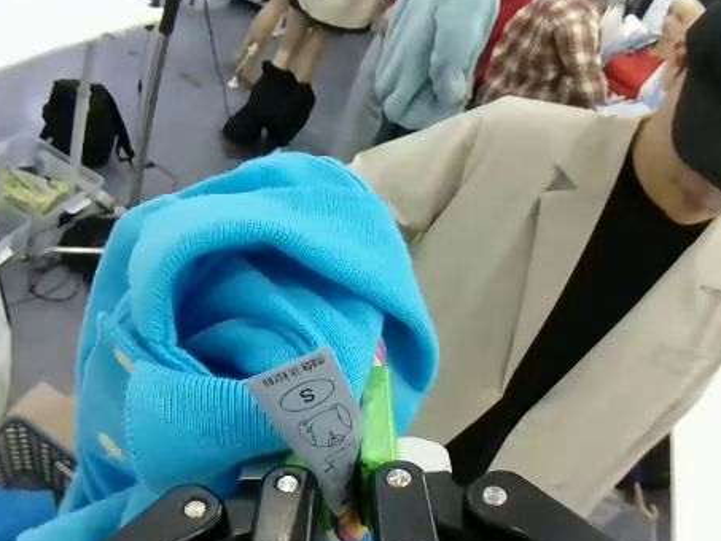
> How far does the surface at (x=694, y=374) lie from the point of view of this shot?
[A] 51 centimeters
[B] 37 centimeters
A
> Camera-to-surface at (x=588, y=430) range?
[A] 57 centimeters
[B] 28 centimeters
A
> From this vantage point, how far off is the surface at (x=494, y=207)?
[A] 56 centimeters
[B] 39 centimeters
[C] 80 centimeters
A
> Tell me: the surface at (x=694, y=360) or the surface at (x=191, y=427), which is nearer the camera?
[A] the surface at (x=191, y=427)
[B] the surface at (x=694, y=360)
A
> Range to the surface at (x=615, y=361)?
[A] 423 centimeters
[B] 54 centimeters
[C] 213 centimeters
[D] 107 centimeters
B
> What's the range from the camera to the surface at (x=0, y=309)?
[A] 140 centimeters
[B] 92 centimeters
A
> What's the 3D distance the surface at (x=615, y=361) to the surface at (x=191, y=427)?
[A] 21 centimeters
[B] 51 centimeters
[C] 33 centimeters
B
